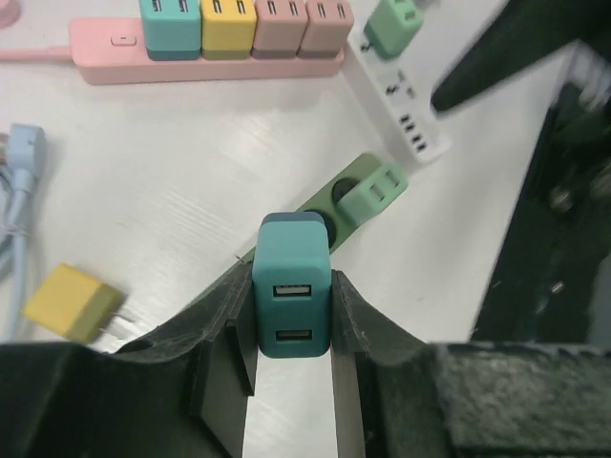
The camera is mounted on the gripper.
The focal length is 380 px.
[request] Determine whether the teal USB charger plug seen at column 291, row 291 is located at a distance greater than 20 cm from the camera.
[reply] no
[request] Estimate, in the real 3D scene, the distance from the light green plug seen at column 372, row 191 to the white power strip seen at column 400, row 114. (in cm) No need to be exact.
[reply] 13 cm
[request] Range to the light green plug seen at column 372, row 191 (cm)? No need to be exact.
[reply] 27 cm
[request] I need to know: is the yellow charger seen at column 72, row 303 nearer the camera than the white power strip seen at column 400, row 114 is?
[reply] yes
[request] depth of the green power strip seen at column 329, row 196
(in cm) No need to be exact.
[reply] 32 cm
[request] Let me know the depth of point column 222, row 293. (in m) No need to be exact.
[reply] 0.11 m
